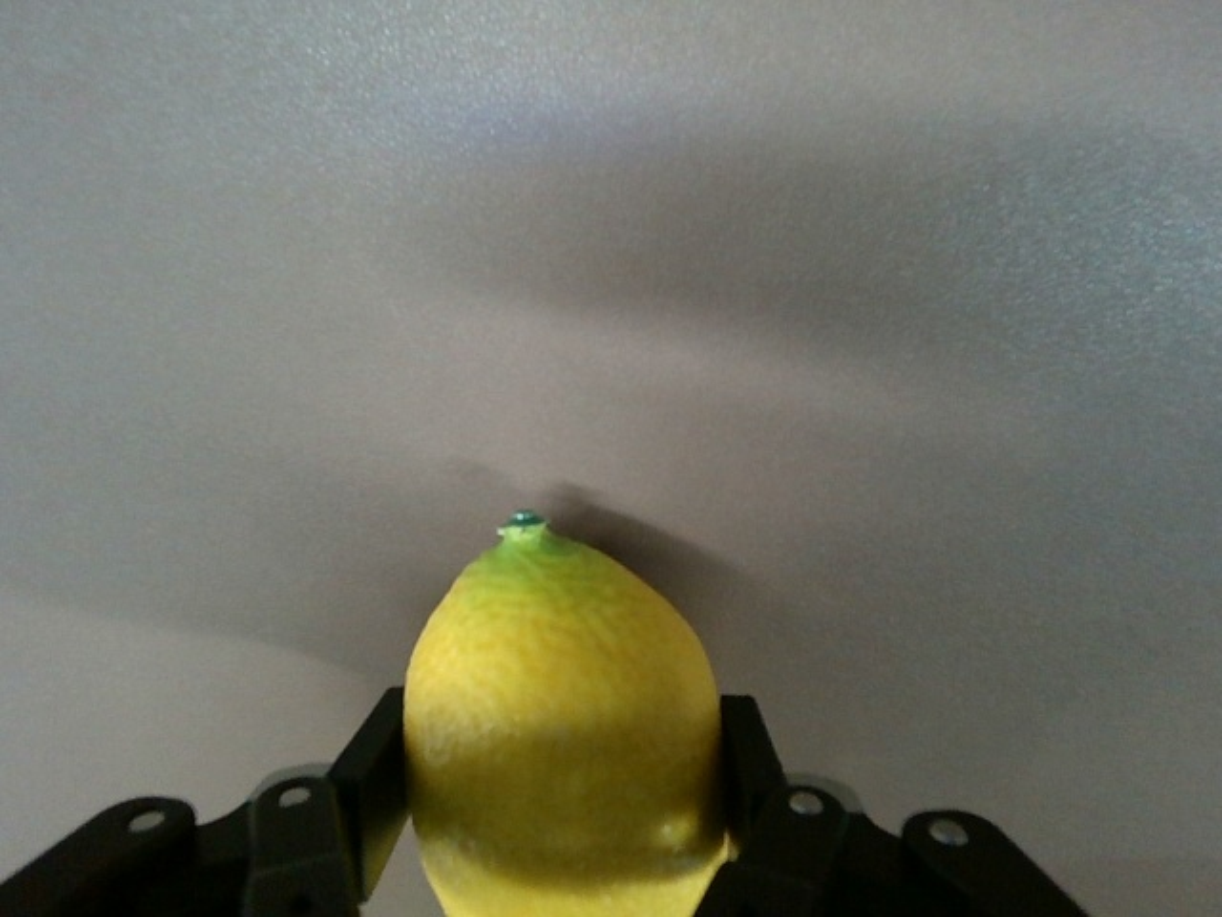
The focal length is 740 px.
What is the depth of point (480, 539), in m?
0.16
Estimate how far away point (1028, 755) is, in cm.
17.5
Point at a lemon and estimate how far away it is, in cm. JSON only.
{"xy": [562, 715], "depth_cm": 12.0}
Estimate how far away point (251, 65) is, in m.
0.13
